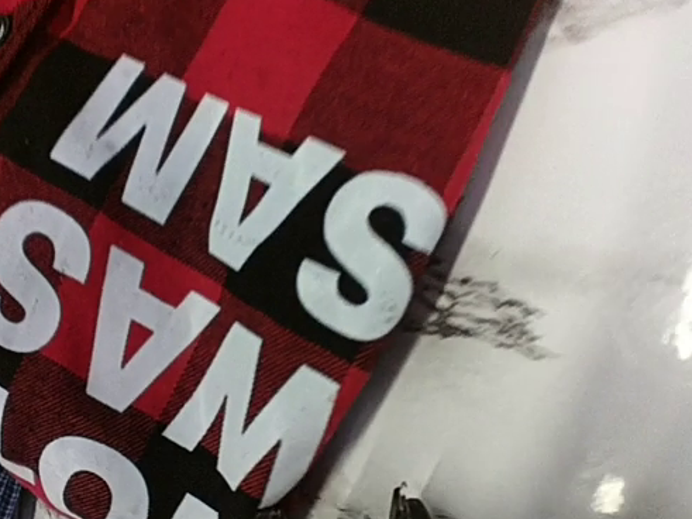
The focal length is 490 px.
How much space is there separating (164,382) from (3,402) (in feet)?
0.168

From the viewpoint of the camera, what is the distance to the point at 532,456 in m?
0.094

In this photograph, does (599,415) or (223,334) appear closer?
(599,415)

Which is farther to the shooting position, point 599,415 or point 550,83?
point 550,83

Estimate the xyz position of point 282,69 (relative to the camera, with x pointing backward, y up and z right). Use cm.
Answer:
(-11.4, 4.7, -1.5)

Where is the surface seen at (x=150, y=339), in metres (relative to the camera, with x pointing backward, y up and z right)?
(-0.112, -0.019, -0.048)

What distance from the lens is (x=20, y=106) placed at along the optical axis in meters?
0.108

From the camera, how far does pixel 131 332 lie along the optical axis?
11.2 cm

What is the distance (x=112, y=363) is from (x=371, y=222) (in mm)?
74

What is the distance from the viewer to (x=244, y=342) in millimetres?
111

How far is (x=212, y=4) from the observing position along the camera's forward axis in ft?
0.378

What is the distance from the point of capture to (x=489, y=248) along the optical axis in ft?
0.374

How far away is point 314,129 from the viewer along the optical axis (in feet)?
0.368

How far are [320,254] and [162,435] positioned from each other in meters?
0.061

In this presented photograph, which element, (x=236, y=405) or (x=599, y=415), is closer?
(x=599, y=415)

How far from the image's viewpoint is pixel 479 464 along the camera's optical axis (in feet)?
0.330

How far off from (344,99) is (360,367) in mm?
63

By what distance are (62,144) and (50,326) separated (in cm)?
4.8

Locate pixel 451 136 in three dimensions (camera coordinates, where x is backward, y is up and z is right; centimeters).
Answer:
(-10.9, 2.9, 2.5)

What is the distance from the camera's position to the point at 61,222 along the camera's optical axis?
0.110 m

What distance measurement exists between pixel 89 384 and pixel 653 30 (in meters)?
0.173
